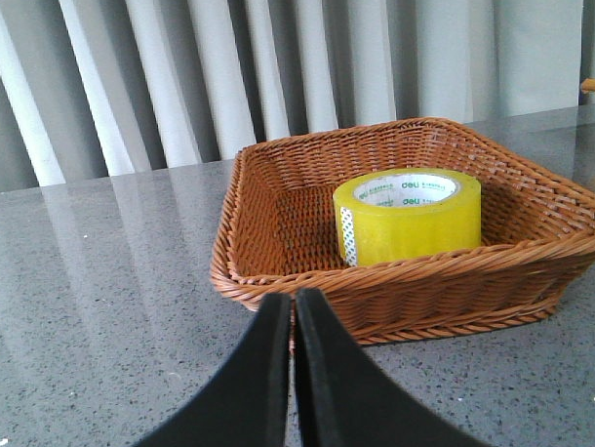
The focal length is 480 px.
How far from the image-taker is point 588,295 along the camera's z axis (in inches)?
12.50

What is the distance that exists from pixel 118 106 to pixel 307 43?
0.30 metres

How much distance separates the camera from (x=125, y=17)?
71.6 cm

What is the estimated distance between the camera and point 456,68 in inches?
28.96

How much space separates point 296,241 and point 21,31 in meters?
0.55

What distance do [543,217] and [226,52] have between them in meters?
0.53

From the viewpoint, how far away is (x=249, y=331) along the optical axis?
0.301 ft

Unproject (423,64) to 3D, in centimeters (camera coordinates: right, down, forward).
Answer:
(19.8, -24.8, 74.0)

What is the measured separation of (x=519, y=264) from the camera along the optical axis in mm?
251

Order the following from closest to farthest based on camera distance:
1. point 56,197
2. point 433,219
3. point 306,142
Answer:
1. point 433,219
2. point 306,142
3. point 56,197

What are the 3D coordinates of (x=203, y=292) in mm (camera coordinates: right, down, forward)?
(-75, 55, 386)

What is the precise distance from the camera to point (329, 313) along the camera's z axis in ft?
0.32

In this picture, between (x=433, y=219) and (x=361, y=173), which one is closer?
(x=433, y=219)

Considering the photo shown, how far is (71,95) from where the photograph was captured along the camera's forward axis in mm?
747

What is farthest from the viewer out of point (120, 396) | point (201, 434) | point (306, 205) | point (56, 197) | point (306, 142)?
point (56, 197)

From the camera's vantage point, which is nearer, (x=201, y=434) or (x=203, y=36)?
(x=201, y=434)

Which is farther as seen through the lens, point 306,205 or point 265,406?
point 306,205

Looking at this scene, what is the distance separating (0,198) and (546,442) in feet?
2.52

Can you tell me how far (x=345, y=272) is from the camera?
0.25 metres

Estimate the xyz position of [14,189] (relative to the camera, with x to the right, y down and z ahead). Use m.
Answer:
(-0.462, -0.055, 0.790)

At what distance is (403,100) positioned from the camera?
77.5 centimetres

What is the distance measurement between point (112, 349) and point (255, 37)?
20.59 inches

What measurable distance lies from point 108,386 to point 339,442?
0.28 meters
